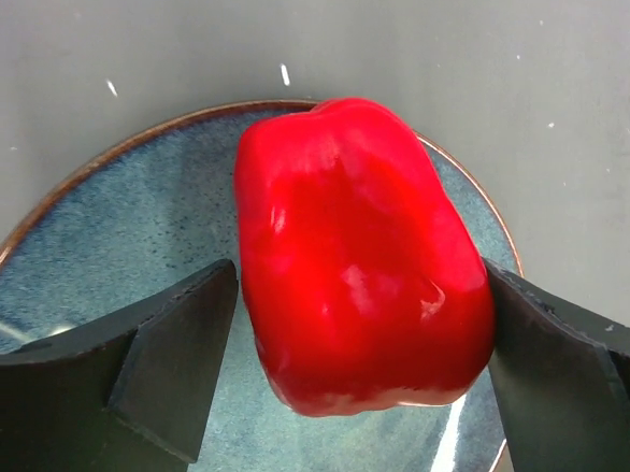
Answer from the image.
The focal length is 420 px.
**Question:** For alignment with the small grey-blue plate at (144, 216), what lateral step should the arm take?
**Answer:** Roughly 6.7cm to the left.

